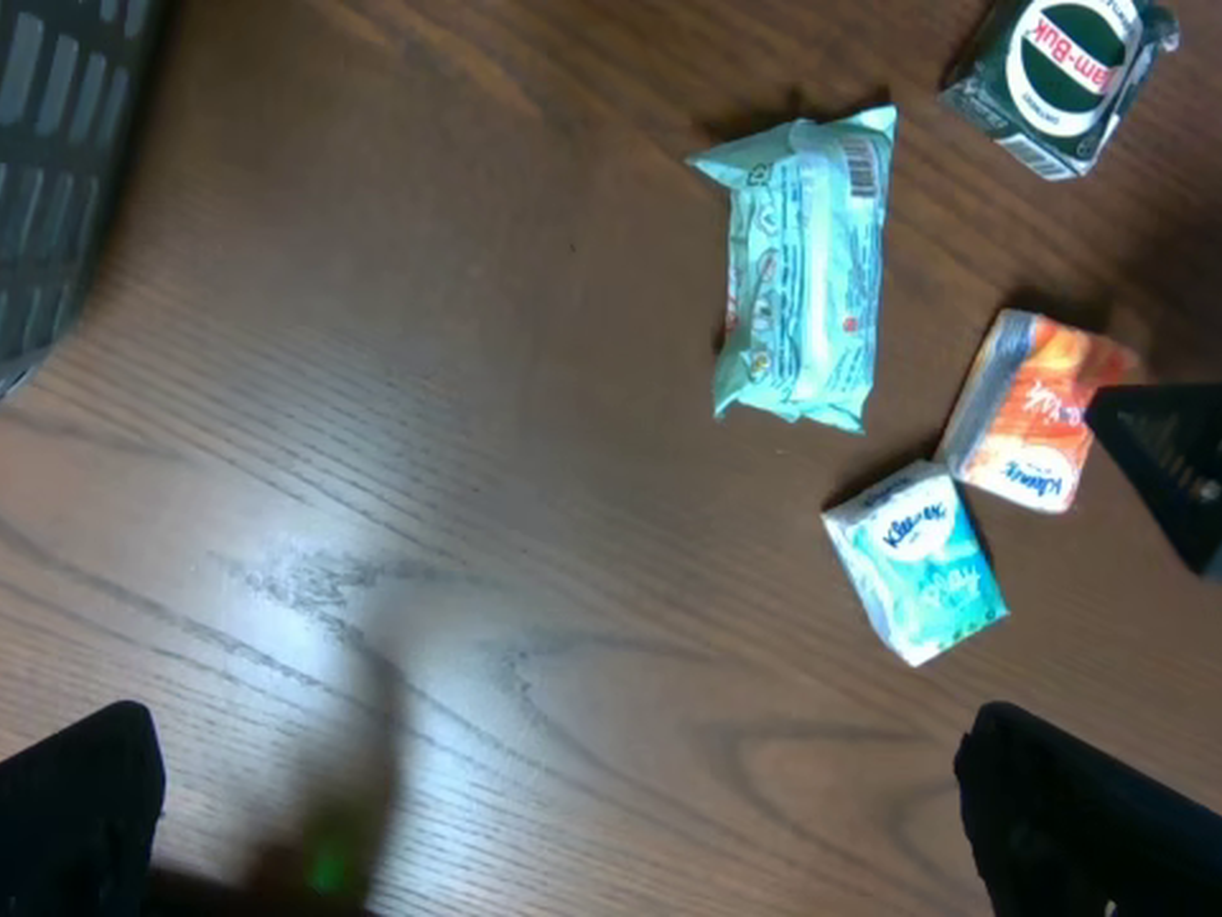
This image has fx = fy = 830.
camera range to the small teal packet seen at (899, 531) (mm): 340
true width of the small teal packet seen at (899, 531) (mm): 53
